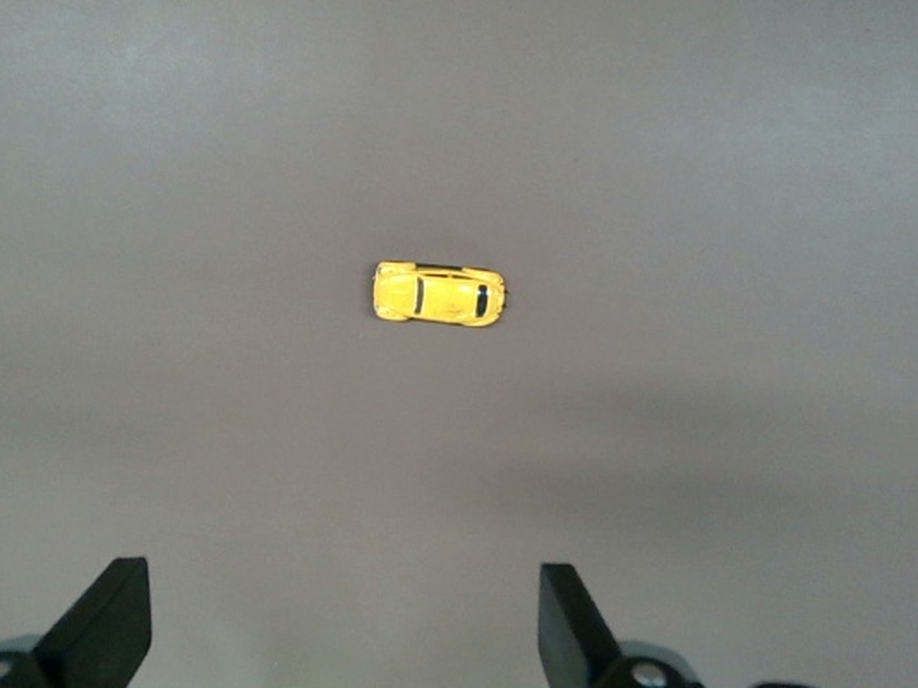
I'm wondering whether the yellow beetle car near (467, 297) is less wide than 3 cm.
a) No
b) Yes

a) No

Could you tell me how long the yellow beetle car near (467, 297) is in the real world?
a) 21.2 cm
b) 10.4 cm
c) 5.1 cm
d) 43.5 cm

b) 10.4 cm

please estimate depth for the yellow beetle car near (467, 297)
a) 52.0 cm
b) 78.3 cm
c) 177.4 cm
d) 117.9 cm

a) 52.0 cm

